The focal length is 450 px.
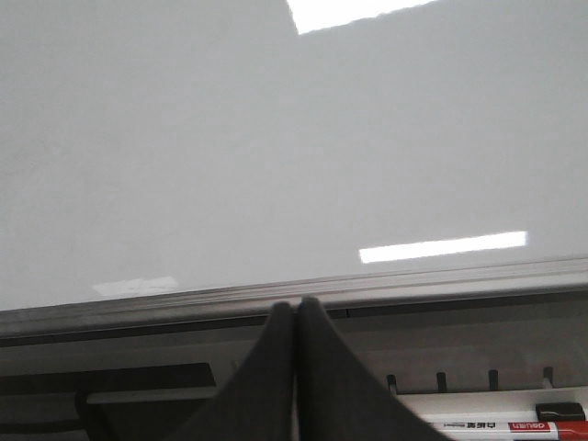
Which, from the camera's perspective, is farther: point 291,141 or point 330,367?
point 291,141

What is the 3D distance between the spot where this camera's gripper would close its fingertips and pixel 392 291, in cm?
18.7

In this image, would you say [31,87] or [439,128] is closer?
[439,128]

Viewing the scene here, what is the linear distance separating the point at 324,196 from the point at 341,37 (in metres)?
0.115

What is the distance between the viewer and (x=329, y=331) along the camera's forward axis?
9.4 centimetres

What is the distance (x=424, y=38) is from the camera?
310mm

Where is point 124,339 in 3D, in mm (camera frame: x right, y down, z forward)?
(-137, 102, 359)

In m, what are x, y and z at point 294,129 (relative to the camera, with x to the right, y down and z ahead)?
(-0.002, -0.059, 0.324)

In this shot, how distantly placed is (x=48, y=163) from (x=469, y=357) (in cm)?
37.1

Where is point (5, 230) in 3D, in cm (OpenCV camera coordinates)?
(-23.9, 1.6, 37.2)

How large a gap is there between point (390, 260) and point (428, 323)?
6.6 centimetres

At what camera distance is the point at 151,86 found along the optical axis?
1.170ft

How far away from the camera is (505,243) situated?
0.925ft

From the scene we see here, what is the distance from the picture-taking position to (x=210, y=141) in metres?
0.339

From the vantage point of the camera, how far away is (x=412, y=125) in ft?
0.999

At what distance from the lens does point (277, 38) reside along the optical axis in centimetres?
33.5

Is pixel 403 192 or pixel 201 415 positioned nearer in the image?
pixel 201 415

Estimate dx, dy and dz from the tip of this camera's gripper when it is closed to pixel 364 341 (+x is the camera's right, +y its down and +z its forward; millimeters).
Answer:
(50, 68, 229)

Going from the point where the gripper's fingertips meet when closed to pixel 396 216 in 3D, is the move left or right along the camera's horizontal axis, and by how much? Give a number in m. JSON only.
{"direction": "right", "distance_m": 0.065}

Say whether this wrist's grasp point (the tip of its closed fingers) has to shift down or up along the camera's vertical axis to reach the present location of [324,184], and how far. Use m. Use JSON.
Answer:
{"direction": "up", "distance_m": 0.051}

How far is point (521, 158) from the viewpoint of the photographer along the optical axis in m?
0.286

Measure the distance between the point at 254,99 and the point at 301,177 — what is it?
0.231 feet

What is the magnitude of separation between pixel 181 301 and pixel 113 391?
0.563 ft

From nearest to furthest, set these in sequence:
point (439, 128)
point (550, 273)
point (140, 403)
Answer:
point (550, 273) < point (439, 128) < point (140, 403)

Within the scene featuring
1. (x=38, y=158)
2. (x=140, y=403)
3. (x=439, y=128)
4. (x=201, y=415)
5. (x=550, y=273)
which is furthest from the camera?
(x=140, y=403)

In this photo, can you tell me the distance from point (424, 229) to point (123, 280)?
8.77 inches

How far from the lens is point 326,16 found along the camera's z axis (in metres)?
0.328
